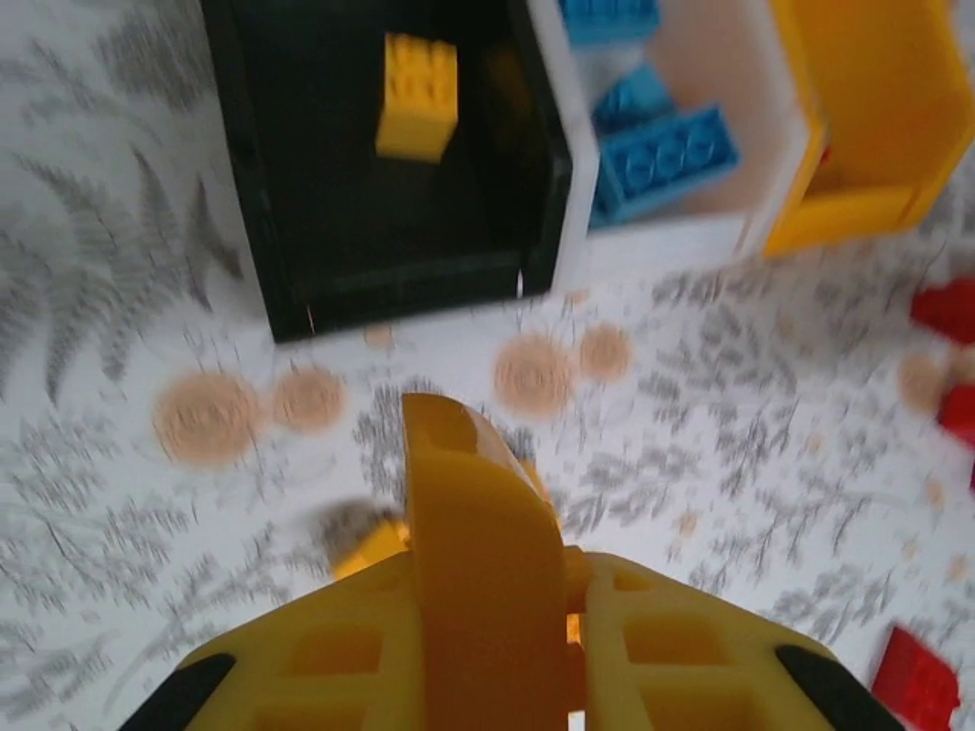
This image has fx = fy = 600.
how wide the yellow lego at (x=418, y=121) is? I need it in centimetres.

3.1 centimetres

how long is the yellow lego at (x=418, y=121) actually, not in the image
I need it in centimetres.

5.2 centimetres

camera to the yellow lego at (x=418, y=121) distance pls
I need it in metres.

0.260 metres

